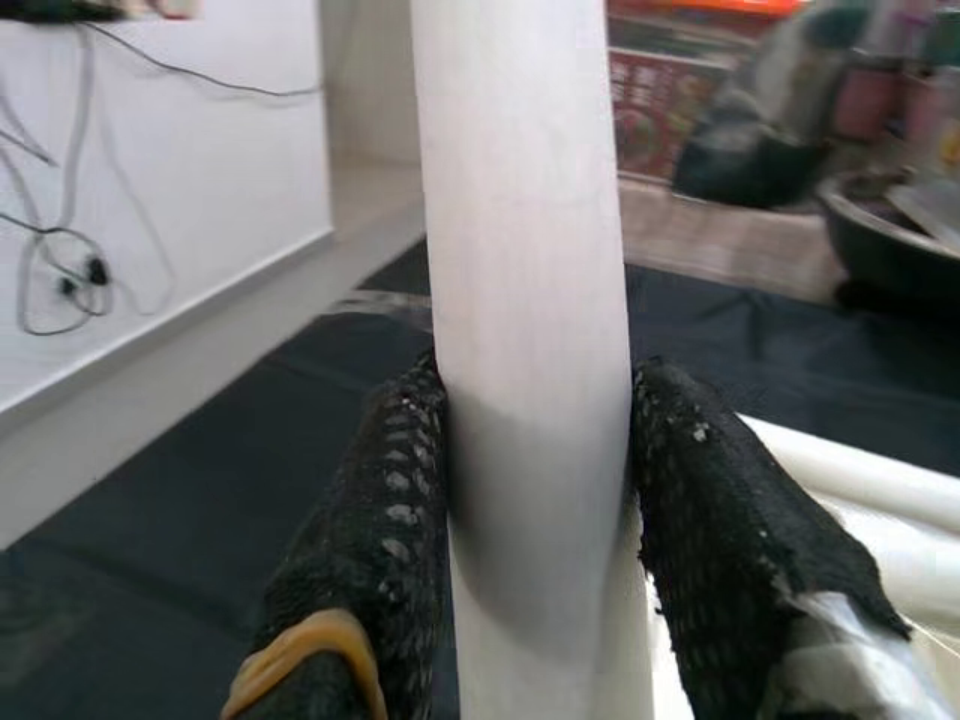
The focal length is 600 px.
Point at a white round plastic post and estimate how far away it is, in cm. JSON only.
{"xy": [524, 299], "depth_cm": 8.1}
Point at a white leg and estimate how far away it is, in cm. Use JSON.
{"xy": [524, 330], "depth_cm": 8.2}
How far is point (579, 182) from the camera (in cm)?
8.2
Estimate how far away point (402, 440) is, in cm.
7.2
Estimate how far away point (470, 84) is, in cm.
8.0
